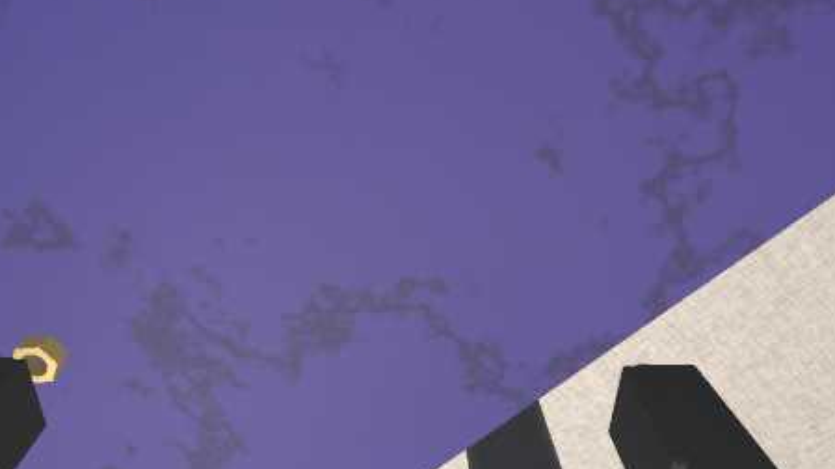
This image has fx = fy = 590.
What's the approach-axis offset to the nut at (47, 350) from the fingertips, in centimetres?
14 centimetres

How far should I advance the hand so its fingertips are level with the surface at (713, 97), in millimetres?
157 millimetres

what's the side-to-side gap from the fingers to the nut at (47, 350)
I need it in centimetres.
15 centimetres to the left

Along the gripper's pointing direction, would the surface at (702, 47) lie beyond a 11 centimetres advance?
yes

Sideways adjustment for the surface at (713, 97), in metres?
0.14 metres to the right

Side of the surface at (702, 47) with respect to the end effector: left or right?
right

